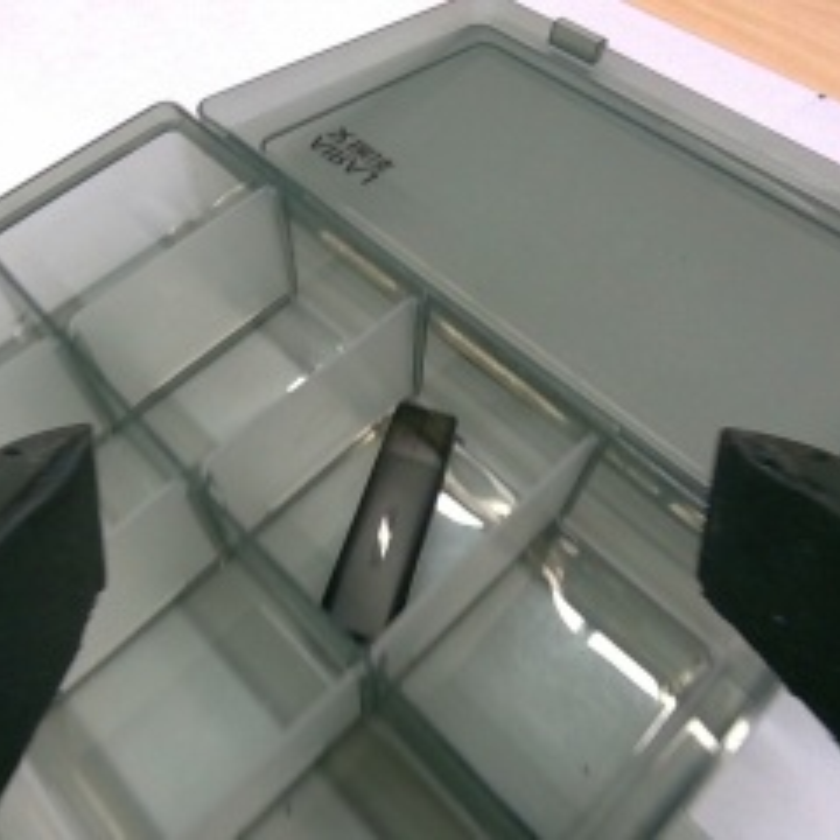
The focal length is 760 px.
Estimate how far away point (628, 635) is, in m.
0.167
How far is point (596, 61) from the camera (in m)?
0.259
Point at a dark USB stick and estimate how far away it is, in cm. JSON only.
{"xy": [369, 586], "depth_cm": 16.9}
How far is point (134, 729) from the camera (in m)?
0.162
